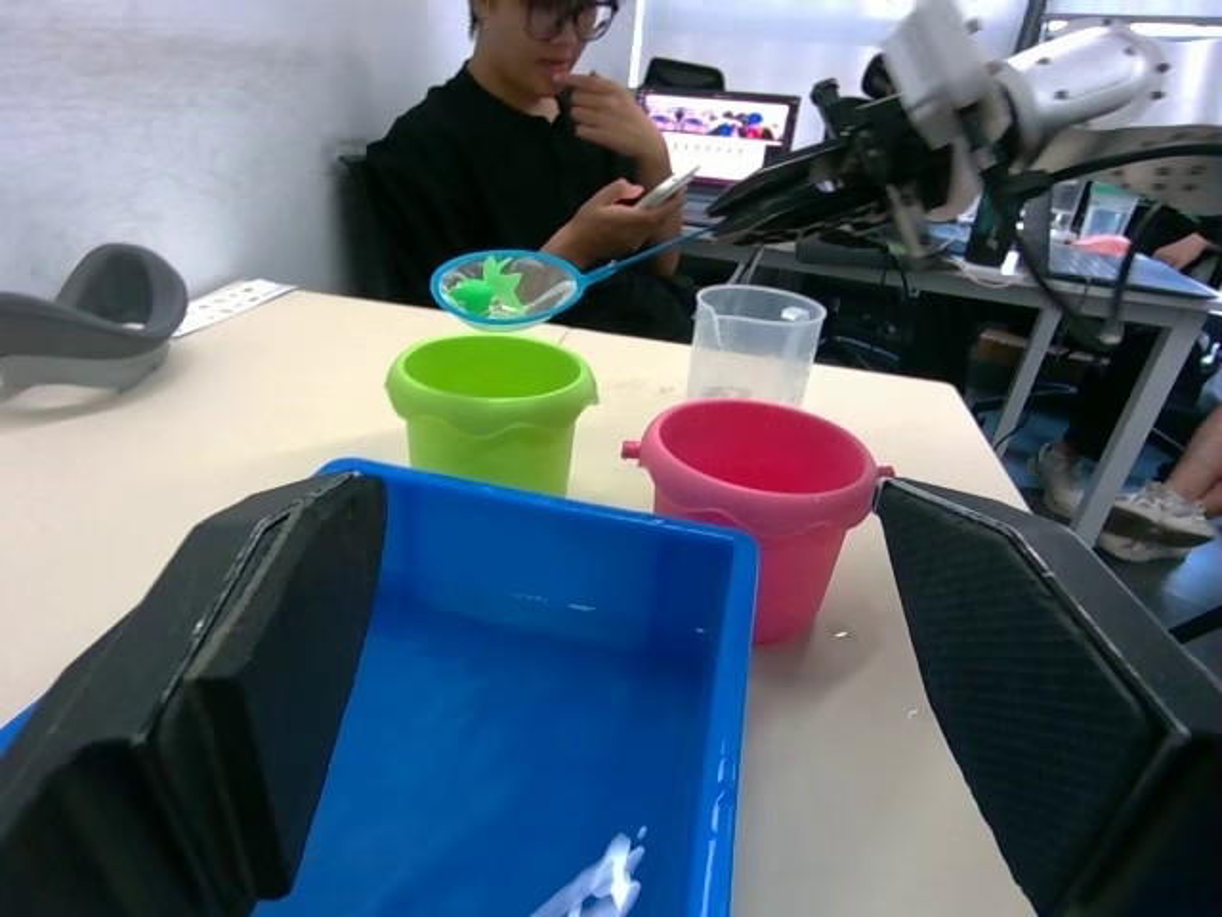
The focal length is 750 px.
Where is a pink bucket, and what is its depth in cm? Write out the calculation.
Location: (766, 469)
Endpoints: (705, 402), (833, 569)
Size in the image = sqrt((833 - 705)**2 + (569 - 402)**2) = 210 px
Physical size ~ 10.0 cm
Distance from the camera = focal length * physical size / size in the image = 750 * 10.0 / 210 = 35.7 cm
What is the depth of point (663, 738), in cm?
27.6
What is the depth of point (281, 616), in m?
0.062
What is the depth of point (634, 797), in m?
0.251
